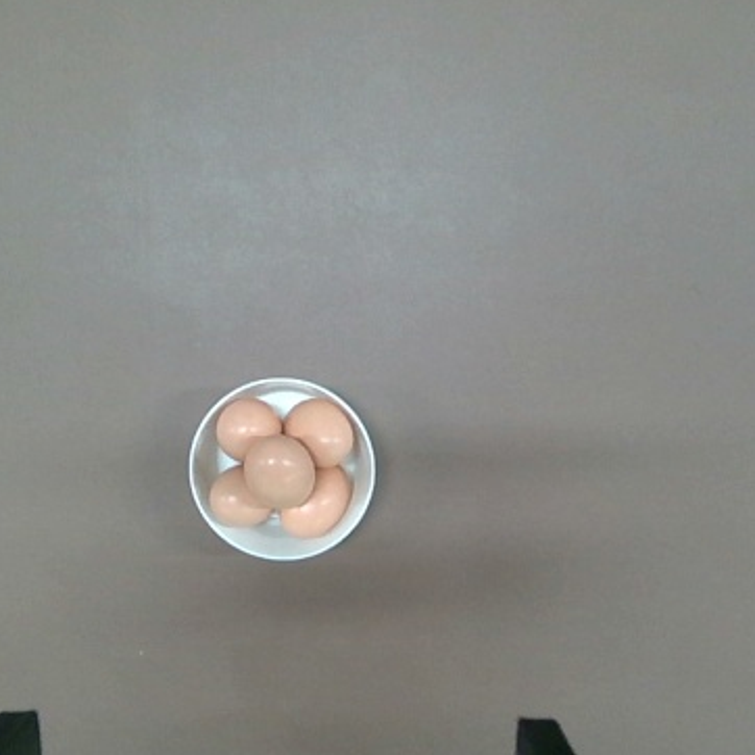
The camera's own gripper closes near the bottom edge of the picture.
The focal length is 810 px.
Prompt: left or right of the jaws: the white bowl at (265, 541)
Response: left

Prompt: Advance the TCP 19 centimeters along its approach direction: would it remain short of the white bowl?
Response: yes

